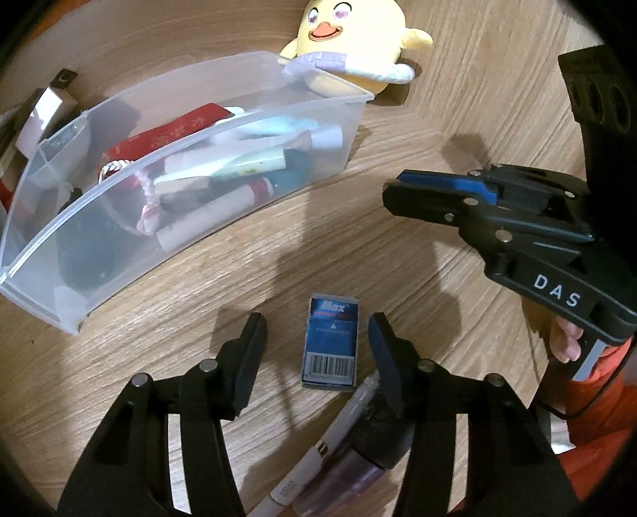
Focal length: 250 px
distance camera the spot at (409, 59)
Answer in inches. Just the number.
9.7

Depth reading at the spot at (458, 192)? Answer in inches. Just the number.
3.9

Measure the spot at (458, 192) to the white pen at (319, 449), straight line. Answer in inches. Just the number.
5.4

